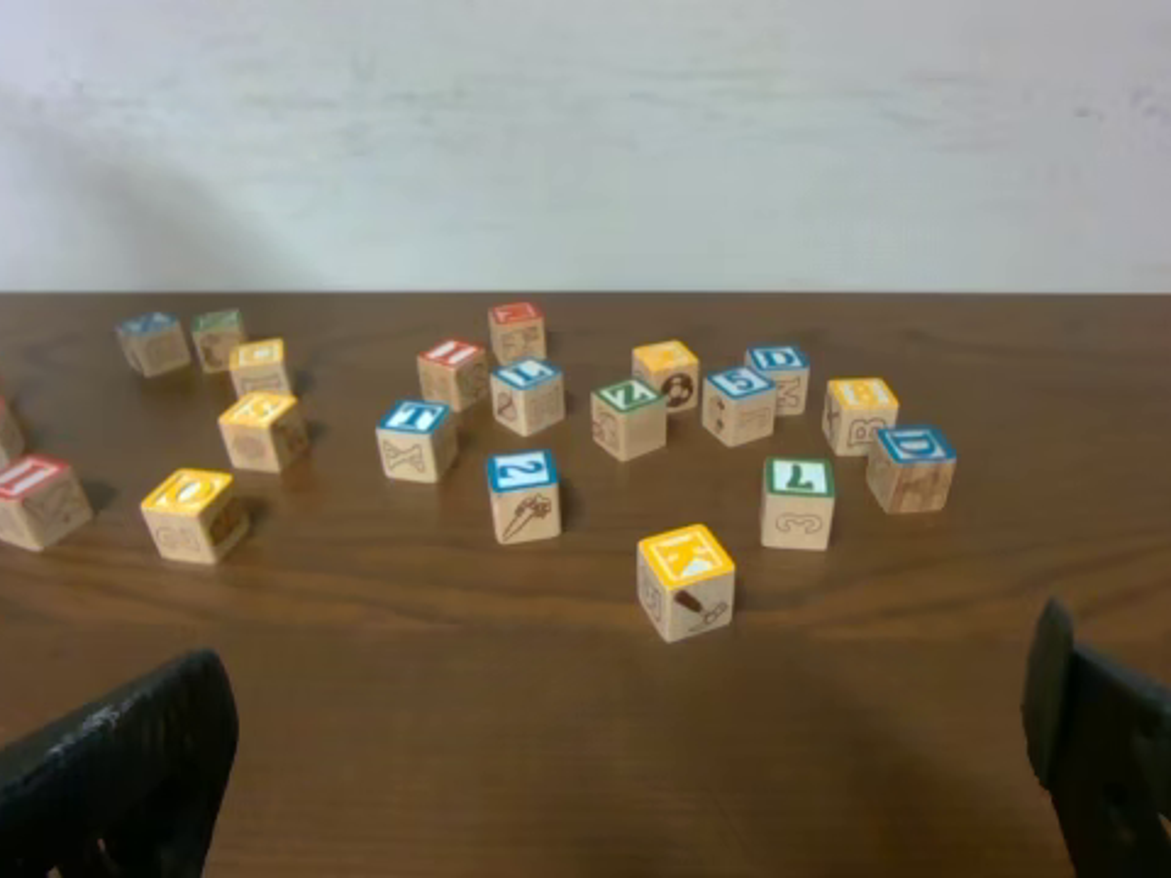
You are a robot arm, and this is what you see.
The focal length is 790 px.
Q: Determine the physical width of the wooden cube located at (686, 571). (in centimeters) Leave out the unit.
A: 4.0
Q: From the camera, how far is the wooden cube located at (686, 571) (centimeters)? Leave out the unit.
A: 30.4
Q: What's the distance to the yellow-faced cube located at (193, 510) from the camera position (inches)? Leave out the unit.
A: 13.4
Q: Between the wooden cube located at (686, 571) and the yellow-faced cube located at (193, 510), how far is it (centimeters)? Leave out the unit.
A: 21.4
